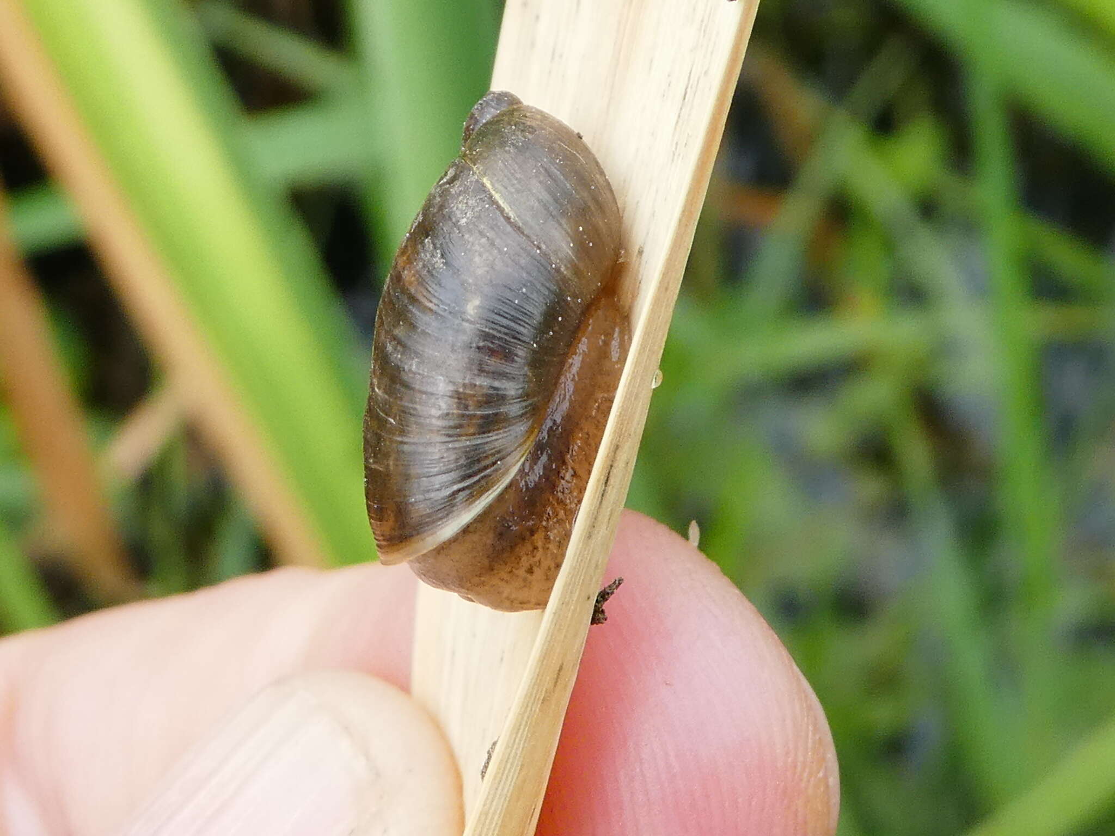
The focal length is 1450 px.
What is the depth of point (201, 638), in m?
0.075
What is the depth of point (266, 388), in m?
0.068
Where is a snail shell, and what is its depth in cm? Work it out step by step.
Location: (497, 359)
Opposite edges: (461, 595), (533, 109)
Span in pixels = √((533 - 461)² + (595 - 109)²) = 491 px
True span ≈ 1.8 cm
Distance = focal length · true span / span in pixels = 1450 · 1.8 / 491 = 5.3 cm
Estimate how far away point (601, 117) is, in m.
0.052
